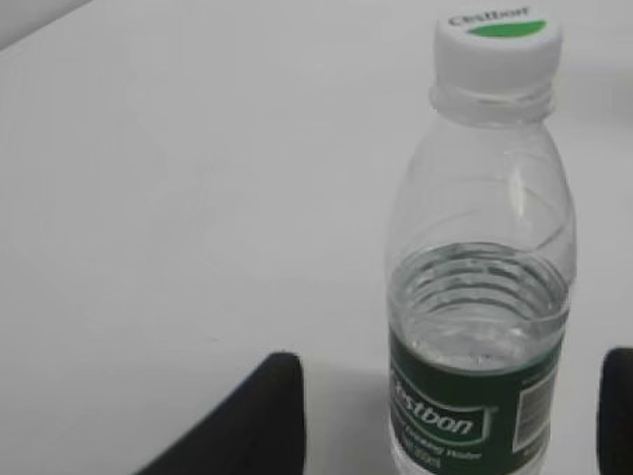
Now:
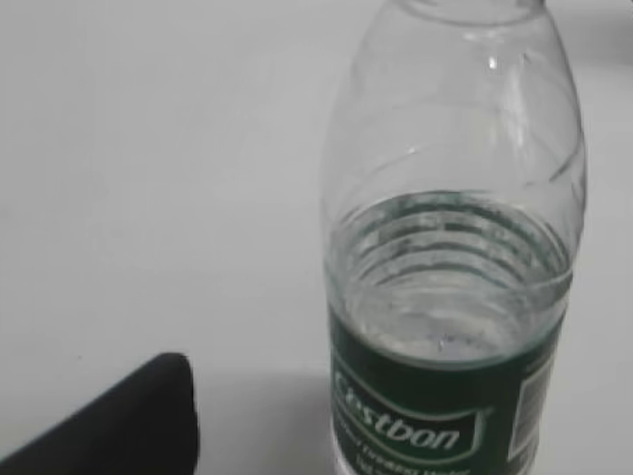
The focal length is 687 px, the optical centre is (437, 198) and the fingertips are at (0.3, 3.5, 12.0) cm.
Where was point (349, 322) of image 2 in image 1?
[402, 337]
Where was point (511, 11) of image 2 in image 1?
[518, 132]
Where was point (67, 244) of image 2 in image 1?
[209, 254]
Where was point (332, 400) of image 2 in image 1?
[389, 392]
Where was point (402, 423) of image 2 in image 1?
[431, 411]
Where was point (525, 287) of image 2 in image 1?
[541, 320]
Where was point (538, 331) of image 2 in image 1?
[540, 353]
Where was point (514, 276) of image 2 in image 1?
[534, 311]
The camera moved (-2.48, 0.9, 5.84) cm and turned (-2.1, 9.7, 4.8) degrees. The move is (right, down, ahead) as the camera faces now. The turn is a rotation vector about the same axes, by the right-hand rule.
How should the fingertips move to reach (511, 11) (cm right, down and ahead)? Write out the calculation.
In image 1: (518, 132)
Lens distortion: small
With the camera's turn undone = (518, 132) rotated by (2.1, -9.7, -4.8) degrees = (395, 105)
Shift in x = 395 - 511 = -116 px
Pixels from centre = 395 - 437 = -42 px
Depth = (focal length · move right - pixels from centre · move ahead) / shift = (687 · (-2.48) - (-42) · 5.84) / (-116) = (-1703.76 - (-245.28)) / (-116) = -1458.48 / (-116) = 12.6 cm
Right of the camera = (x - centre x) · depth / focal length = (511 - 437) · 12.6 / 687 = 1.4 cm
Down from the camera = (y - centre y) · depth / focal length = (11 - 198) · 12.6 / 687 = -3.4 cm
Offset = (right, down, depth) - fingertips = (1.4, -3.4, 12.6) - (0.3, 3.5, 12.0) = (1.1, -6.9, 0.6) cm
Would closing now pinch that exact spot? no
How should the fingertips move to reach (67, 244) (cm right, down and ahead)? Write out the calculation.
In image 1: (209, 254)
Lens distortion: small, but the point shifts too little to triangulate reliably
Estimated depth ≈ 28.5 cm
Right of the camera ≈ -15.1 cm
Down from the camera ≈ 1.9 cm
Offset = (right, down, depth) - fingertips = (-15.1, 1.9, 28.5) - (0.3, 3.5, 12.0) = (-15.4, -1.6, 16.5) cm
Would closing now pinch that exact spot? no
